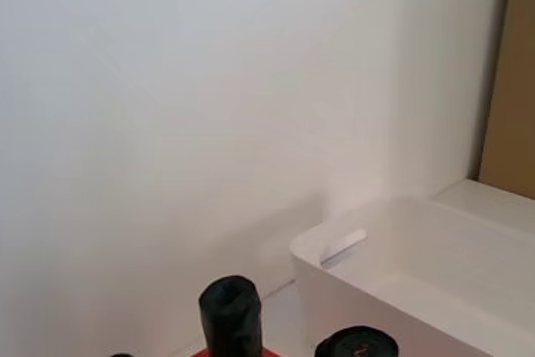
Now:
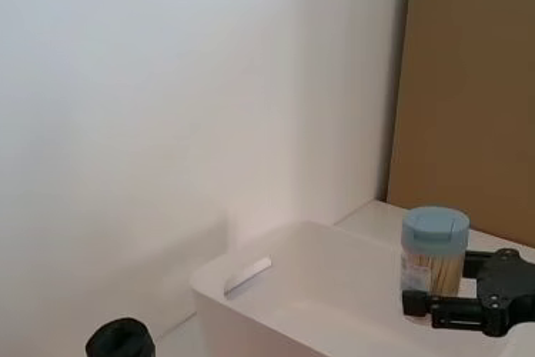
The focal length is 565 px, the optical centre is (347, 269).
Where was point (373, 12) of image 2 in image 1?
out of view
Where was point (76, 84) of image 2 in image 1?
[191, 52]
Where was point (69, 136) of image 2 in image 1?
[183, 102]
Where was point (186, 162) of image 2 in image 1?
[288, 131]
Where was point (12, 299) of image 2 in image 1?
[128, 256]
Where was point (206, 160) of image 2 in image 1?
[306, 130]
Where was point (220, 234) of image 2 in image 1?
[316, 205]
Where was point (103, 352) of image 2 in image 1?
[215, 305]
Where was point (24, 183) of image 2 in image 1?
[143, 146]
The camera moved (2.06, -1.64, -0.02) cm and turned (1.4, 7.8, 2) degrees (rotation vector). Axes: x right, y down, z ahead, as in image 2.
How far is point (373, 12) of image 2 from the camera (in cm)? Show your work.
Same point in image 1: out of view, so can't triangulate
Estimated depth ≈ 82.0 cm
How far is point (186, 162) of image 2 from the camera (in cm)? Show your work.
Same point in image 1: (288, 131)
Lens distortion: small
Corrected for the turn = (288, 131) rotated by (-1.4, -7.8, -2) degrees = (205, 146)
Disparity in x = 205 − 186 = 19 px
Pixels from centre = 205 − 347 = -142 px
Depth = (focal length × move right − pixels from centre × move ahead) / disparity = (565 × 2.06 − (-142) × (-0.02)) / 19 = (1163.9 − 2.84) / 19 = 1161.06 / 19 = 61.1 cm
